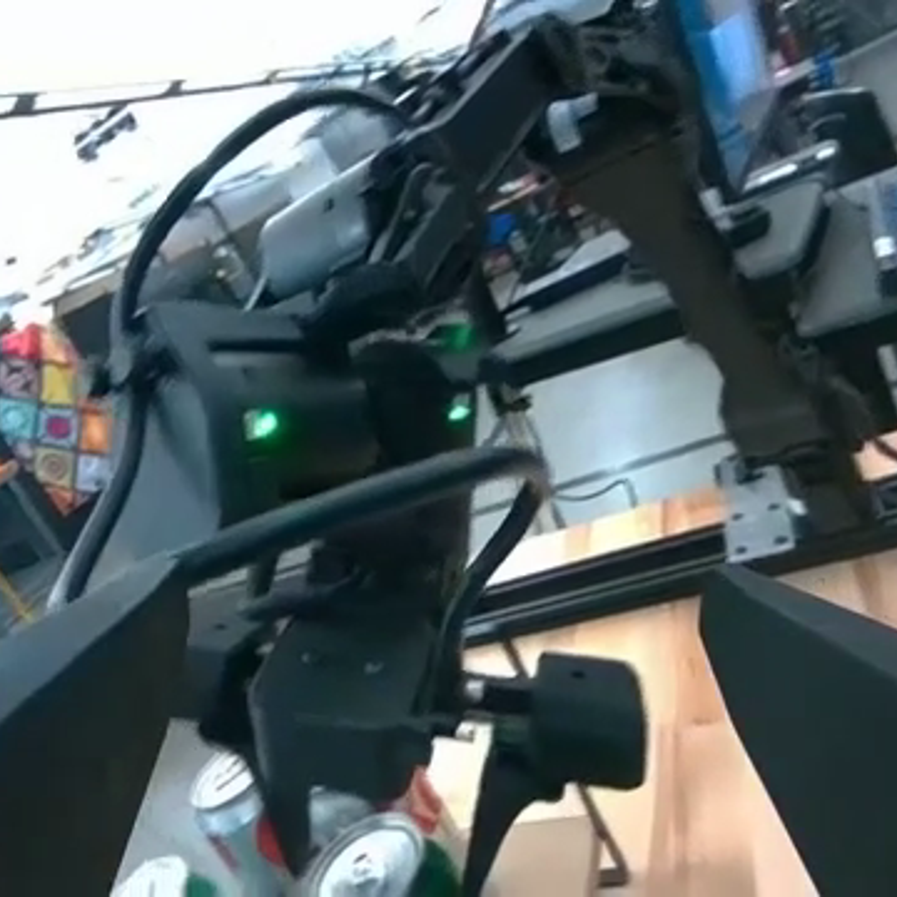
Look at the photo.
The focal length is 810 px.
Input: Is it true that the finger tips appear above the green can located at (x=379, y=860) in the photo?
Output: yes
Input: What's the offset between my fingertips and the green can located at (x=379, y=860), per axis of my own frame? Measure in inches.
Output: left by 0 inches, down by 8 inches, forward by 6 inches
